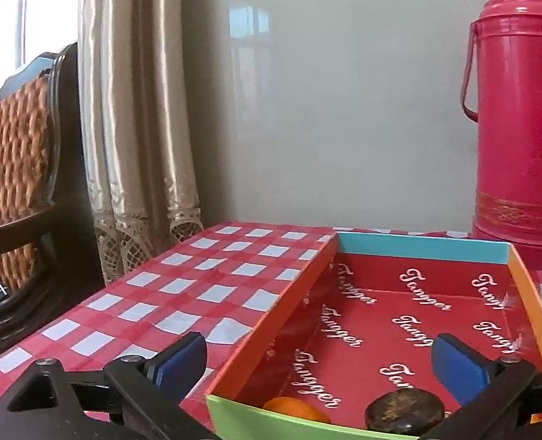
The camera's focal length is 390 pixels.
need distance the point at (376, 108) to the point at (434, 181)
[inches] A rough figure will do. Somewhere around 5 inches.
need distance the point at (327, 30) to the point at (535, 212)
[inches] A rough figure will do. Somewhere around 16 inches.
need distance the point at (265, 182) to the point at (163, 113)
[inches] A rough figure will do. Somewhere around 8 inches.
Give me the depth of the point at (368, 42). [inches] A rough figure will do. 21 inches, roughly.
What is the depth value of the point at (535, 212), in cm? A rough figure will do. Somewhere near 34 centimeters.
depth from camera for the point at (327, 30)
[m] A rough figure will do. Approximately 0.55 meters.
